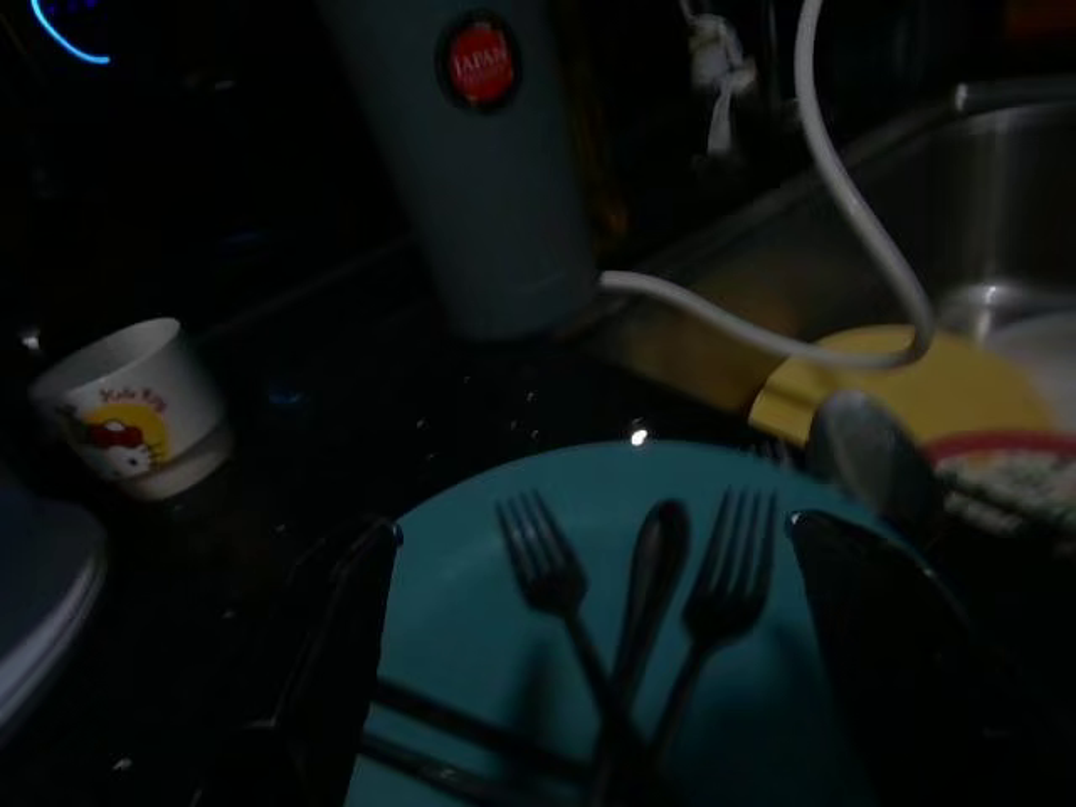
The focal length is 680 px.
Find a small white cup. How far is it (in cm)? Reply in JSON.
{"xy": [137, 412], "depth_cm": 35.9}
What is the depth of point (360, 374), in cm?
45.2
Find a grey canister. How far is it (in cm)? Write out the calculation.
Location: (479, 152)
Endpoints: (392, 174), (571, 135)
Apparent size = sqrt((571 - 392)^2 + (174 - 135)^2) = 183 px
Actual size: about 10.7 cm
Depth = focal length * actual size / apparent size = 680 * 10.7 / 183 = 39.8 cm
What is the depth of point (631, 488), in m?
0.27
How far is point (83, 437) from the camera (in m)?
0.36
